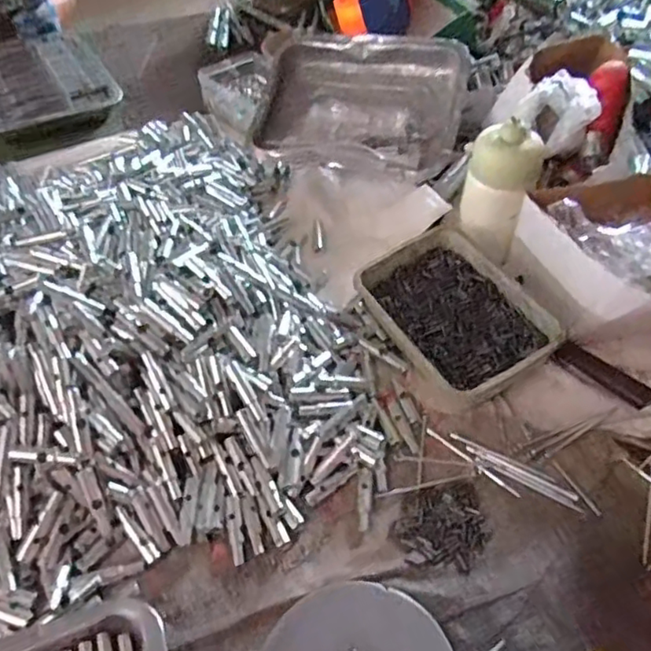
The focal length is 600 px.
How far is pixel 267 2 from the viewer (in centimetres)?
101.3

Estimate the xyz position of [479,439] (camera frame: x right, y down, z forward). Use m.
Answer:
(0.131, 0.096, 0.511)

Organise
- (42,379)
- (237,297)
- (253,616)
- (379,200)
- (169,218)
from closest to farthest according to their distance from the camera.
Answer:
1. (253,616)
2. (42,379)
3. (237,297)
4. (169,218)
5. (379,200)

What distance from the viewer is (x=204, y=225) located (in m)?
0.586

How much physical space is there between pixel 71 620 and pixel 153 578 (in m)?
0.058

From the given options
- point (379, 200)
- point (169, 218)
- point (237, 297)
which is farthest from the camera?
point (379, 200)

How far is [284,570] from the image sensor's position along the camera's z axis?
439 mm

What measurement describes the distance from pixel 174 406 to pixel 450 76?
0.504 m

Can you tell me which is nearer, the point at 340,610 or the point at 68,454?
the point at 68,454

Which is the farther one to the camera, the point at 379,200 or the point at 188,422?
the point at 379,200

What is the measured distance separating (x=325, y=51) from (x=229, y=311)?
43.2 centimetres

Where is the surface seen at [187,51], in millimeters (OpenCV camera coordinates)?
(-227, -451, 991)

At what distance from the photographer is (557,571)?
1.414ft

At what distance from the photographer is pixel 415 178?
692mm

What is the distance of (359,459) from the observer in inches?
19.15

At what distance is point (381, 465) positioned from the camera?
0.486m

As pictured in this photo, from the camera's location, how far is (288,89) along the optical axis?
2.521 feet

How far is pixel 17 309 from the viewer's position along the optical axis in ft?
1.636

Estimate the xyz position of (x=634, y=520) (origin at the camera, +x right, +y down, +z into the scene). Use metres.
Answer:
(0.235, 0.148, 0.459)

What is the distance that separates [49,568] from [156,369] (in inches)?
6.27

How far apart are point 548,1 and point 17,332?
0.854 meters

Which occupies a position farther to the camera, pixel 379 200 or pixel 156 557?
pixel 379 200

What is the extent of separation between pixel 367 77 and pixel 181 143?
25.2cm
